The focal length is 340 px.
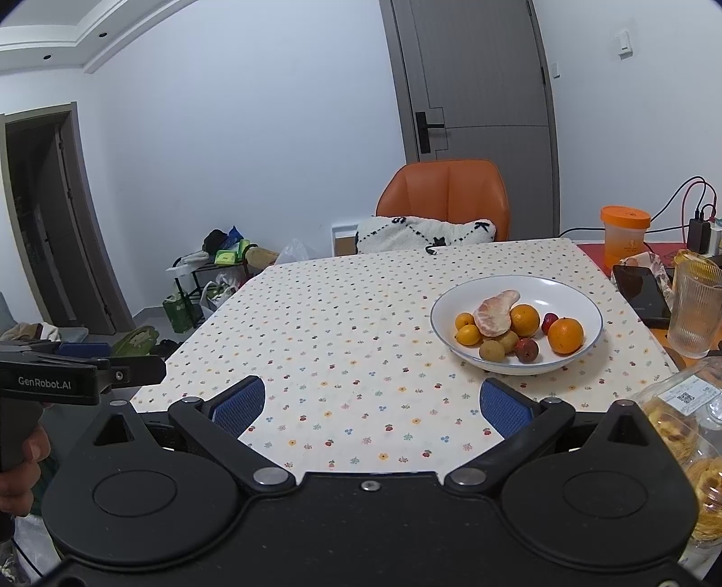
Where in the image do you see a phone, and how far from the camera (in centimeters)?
(641, 294), 37.9 centimeters

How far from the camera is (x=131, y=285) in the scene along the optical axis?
7.807 ft

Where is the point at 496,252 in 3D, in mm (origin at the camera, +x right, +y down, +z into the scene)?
(252, -93, 642)

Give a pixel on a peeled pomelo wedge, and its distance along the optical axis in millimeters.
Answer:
(497, 312), 363 millimeters

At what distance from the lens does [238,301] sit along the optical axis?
24.43 inches

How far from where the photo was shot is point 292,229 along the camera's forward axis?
2.022 metres

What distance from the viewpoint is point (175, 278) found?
2065 millimetres

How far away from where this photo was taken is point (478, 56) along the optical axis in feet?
4.654

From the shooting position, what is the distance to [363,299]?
1.791 feet

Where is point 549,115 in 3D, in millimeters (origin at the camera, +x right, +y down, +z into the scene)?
(1002, -1025, 1489)

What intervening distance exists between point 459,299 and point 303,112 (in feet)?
5.659

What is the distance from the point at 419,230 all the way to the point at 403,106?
3.272ft

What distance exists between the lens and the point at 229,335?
50.2 cm

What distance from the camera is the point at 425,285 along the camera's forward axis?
55.8cm

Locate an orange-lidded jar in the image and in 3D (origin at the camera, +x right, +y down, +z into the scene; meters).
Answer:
[624, 235], at (0.437, -0.109, 0.453)

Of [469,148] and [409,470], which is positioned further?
[469,148]

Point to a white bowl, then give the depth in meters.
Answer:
(553, 296), 0.400 meters

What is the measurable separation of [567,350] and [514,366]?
0.268ft

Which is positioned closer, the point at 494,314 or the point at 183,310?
the point at 494,314

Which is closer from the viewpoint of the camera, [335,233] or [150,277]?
[335,233]

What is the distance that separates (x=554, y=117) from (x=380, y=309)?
174.5 centimetres

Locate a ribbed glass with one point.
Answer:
(695, 307)
